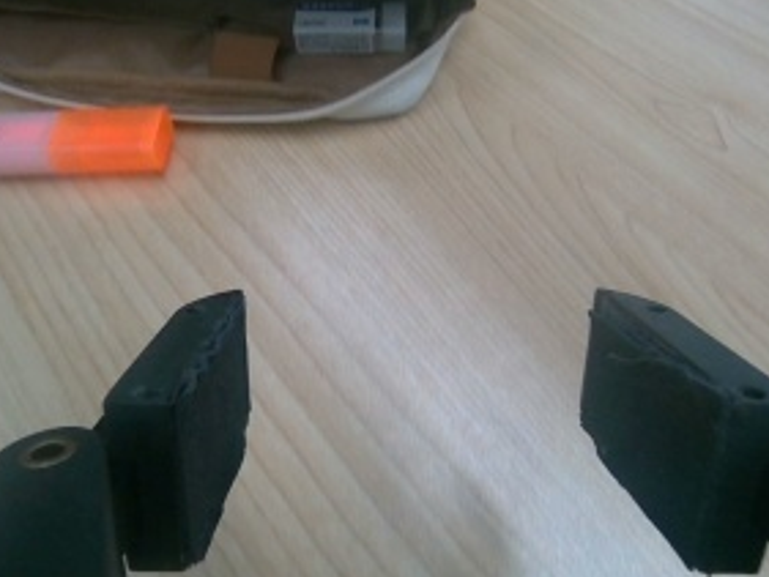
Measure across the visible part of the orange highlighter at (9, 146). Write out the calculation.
Real size ≈ 2.2 cm
Endpoints: (8, 116), (10, 176)
Size in pixels = √((10 − 8)² + (176 − 116)²) = 60 px
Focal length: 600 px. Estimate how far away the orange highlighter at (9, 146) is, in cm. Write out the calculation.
Distance from the camera = focal length × real size ÷ size in pixels = 600 × 2.2 ÷ 60 = 22.0 cm
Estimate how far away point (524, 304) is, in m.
0.18
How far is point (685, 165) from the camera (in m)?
0.21
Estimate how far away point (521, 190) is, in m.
0.20
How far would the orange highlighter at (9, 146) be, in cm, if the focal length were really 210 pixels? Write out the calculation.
Distance from the camera = focal length × real size ÷ size in pixels = 210 × 2.2 ÷ 60 = 7.7 cm
